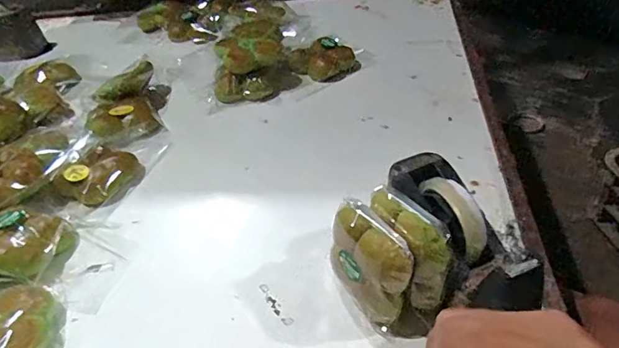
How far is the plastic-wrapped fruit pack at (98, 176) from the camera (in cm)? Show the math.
Edge pixels: (72, 198), (128, 152)
True size ≈ 11.0 cm
Size in the image = √((128 - 72)² + (198 - 152)²) = 72 px
Focal length ≈ 470 px
Distance = focal length · true size / size in the image = 470 · 11.0 / 72 = 71.8 cm
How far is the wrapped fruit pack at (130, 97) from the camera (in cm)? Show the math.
Edge pixels: (85, 128), (162, 99)
True size ≈ 14.2 cm
Size in the image = √((162 - 85)² + (128 - 99)²) = 82 px
Distance = focal length · true size / size in the image = 470 · 14.2 / 82 = 81.4 cm
